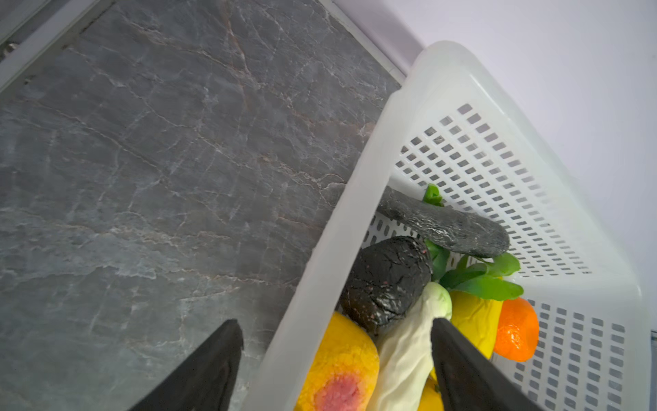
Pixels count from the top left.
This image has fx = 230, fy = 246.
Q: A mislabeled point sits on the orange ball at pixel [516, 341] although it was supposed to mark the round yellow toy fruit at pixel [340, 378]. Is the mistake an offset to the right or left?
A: right
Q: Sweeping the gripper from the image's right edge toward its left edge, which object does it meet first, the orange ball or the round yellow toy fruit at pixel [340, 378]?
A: the orange ball
